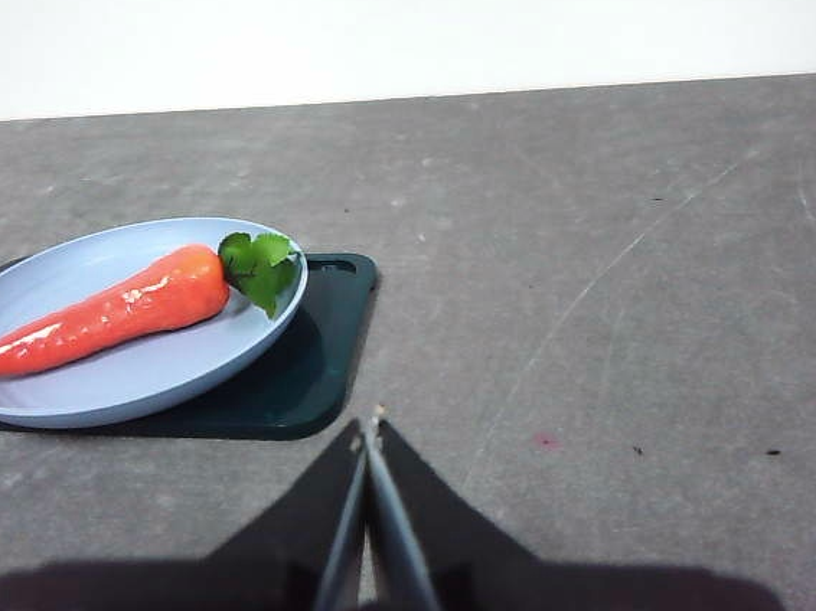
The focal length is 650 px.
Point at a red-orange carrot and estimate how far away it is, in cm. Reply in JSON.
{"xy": [180, 290], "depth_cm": 34.7}
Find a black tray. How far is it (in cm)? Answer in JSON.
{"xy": [287, 395], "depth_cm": 31.4}
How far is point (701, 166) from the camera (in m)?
0.493
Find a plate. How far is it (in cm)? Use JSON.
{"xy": [136, 378], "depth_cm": 33.4}
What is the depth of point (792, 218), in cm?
41.3
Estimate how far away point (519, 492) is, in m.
0.260
